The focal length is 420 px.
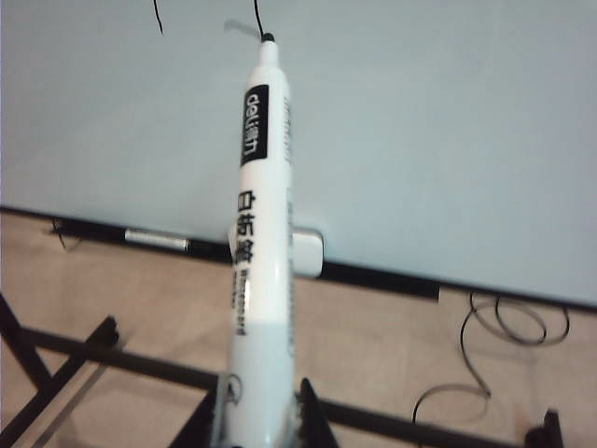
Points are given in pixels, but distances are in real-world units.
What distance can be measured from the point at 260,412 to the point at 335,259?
485mm

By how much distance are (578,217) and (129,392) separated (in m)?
1.200

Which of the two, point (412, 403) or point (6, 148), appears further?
point (412, 403)

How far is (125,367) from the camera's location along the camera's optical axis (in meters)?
0.903

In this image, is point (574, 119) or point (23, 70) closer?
point (574, 119)

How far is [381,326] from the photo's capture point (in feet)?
4.467

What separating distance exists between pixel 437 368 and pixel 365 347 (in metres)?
0.214

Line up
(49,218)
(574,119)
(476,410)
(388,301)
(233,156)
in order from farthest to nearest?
(388,301)
(476,410)
(49,218)
(233,156)
(574,119)

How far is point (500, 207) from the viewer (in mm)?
451

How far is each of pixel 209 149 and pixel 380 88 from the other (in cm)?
22.5

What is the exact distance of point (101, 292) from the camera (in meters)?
1.581

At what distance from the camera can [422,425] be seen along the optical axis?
0.733 m

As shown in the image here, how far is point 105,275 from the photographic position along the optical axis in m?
1.664

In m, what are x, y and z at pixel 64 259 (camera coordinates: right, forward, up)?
(-0.987, 1.762, -0.154)

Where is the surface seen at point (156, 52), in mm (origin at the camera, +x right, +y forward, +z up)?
(-165, 477, 190)

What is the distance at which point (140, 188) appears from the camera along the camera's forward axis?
0.603 metres

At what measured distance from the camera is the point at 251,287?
0.306 ft

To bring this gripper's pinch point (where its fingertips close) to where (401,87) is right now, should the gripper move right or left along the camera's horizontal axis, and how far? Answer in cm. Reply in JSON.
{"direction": "right", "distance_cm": 10.4}

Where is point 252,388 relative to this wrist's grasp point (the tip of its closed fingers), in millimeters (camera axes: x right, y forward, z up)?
(-1, -12, 5)

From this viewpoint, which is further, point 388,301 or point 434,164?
point 388,301

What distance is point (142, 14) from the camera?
1.500 ft

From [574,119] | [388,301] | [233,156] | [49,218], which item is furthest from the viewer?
[388,301]

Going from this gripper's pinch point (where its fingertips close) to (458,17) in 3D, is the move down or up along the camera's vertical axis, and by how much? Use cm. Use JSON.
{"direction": "up", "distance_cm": 21.4}

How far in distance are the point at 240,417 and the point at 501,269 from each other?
47.7 cm

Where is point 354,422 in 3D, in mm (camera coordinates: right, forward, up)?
(88, 752, -352)

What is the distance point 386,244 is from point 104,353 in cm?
71.8

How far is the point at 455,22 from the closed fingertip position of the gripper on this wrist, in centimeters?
37.3
